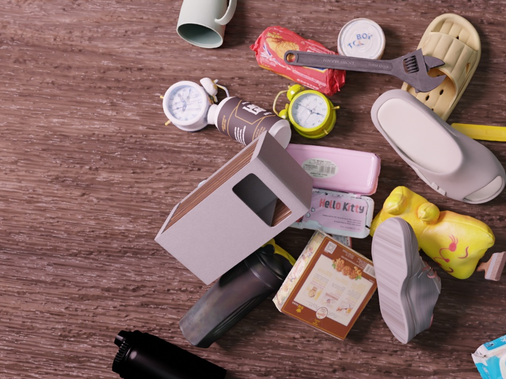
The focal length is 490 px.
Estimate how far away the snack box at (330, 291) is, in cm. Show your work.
Edge pixels: (350, 245), (302, 322)
Physical span across the view ≈ 15.5 cm
Span in the image = √((350 - 302)² + (322 - 245)²) = 91 px
Distance = focal length × physical span / span in the image = 490 × 15.5 / 91 = 83.5 cm
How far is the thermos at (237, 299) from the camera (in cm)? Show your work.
Edge pixels: (185, 338), (288, 252)
Physical span across the view ≈ 23.4 cm
Span in the image = √((288 - 185)² + (338 - 252)²) = 134 px
Distance = focal length × physical span / span in the image = 490 × 23.4 / 134 = 85.6 cm
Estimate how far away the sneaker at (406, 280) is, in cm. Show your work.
Edge pixels: (389, 217), (409, 341)
Physical span across the view ≈ 20.8 cm
Span in the image = √((409 - 389)² + (341 - 217)²) = 126 px
Distance = focal length × physical span / span in the image = 490 × 20.8 / 126 = 80.9 cm
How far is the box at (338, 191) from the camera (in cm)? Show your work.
Edge pixels: (292, 157), (379, 158)
Physical span across the view ≈ 15.3 cm
Span in the image = √((379 - 292)² + (158 - 157)²) = 87 px
Distance = focal length × physical span / span in the image = 490 × 15.3 / 87 = 86.2 cm
